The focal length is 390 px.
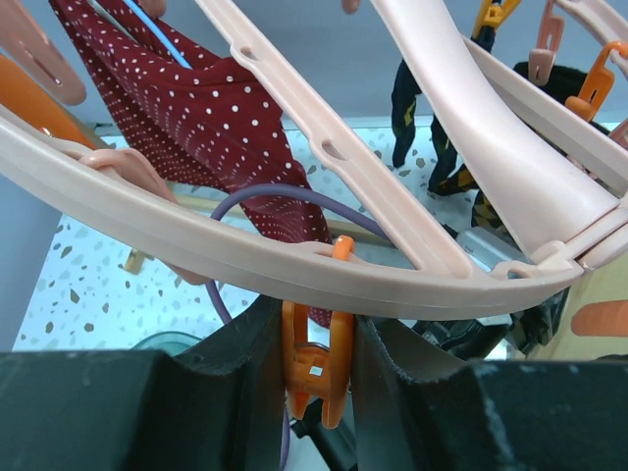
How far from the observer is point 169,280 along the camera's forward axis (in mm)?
629

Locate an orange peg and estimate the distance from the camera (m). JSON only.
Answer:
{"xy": [313, 378], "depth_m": 0.114}

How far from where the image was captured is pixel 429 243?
0.385 ft

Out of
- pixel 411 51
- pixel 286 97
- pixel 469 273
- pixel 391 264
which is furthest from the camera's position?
pixel 391 264

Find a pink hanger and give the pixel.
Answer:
[294,260]

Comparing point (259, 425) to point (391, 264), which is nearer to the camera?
point (259, 425)

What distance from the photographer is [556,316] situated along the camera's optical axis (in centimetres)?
30.5

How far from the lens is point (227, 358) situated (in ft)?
0.246

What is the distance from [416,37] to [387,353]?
0.134 m

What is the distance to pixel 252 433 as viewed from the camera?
69 mm

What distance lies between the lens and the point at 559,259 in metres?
0.133

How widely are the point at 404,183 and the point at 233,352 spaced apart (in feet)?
1.854

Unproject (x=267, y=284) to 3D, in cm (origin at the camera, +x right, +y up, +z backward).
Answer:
(-1.2, -1.0, -8.7)

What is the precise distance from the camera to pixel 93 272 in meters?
0.663

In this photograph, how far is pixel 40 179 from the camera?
0.257ft

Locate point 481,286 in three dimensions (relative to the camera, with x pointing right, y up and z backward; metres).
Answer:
(0.043, -0.012, -0.105)

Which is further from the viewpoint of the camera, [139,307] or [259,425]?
[139,307]
